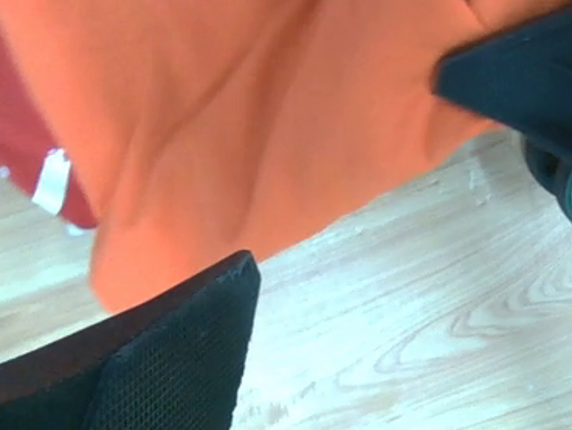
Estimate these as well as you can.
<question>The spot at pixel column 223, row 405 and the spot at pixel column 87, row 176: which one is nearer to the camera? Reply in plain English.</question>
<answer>The spot at pixel column 223, row 405 is closer.</answer>
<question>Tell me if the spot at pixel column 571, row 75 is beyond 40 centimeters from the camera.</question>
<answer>no</answer>
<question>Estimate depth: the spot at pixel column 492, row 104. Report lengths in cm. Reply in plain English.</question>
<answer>Looks like 19 centimeters.</answer>
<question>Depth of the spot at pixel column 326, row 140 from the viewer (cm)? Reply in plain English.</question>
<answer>Roughly 23 centimeters from the viewpoint.</answer>
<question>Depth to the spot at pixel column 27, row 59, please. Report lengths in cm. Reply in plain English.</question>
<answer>That's 28 centimeters.</answer>
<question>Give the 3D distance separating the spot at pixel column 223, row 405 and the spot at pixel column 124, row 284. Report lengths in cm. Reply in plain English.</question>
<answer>Close to 14 centimeters.</answer>
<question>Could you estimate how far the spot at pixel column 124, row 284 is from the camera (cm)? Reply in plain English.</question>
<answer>I'd estimate 29 centimeters.</answer>
